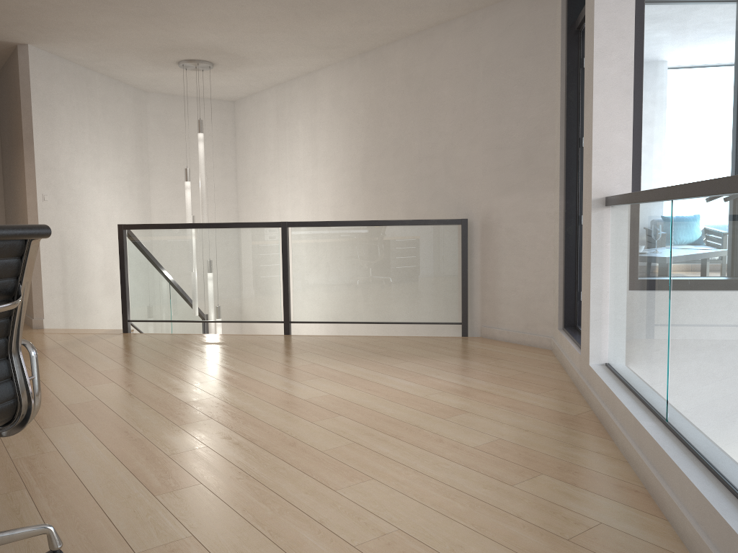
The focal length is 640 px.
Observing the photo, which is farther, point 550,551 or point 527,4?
point 527,4

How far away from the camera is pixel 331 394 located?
367 centimetres

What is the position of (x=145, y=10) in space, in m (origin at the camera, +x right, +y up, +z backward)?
(-1.78, 2.13, -5.10)

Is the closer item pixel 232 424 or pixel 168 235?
pixel 232 424

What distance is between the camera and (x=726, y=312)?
6.16 feet

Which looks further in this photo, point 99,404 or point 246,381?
point 246,381

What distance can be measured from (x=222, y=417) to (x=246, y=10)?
11.2ft

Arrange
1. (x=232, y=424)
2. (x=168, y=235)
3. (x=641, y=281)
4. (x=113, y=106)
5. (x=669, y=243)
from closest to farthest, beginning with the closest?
(x=669, y=243), (x=641, y=281), (x=232, y=424), (x=168, y=235), (x=113, y=106)

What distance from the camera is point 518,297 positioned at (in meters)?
5.07

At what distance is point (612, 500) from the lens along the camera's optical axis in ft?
7.35

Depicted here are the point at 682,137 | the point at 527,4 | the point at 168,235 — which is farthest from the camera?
the point at 168,235

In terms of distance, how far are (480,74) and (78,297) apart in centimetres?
466

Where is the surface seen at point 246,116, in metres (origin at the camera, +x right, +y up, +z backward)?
(-1.65, 2.17, -8.66)

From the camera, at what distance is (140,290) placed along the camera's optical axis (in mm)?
5858

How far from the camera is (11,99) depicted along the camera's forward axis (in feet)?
21.2

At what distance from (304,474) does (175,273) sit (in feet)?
12.1

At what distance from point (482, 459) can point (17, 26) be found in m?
5.32

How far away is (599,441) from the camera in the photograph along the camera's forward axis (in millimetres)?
2838

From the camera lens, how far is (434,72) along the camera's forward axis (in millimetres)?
5681

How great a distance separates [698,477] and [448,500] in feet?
2.65

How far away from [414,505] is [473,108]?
12.7ft

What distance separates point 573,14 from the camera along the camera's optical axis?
433 centimetres

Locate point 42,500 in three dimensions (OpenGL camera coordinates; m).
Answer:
(-1.18, -0.81, -2.31)
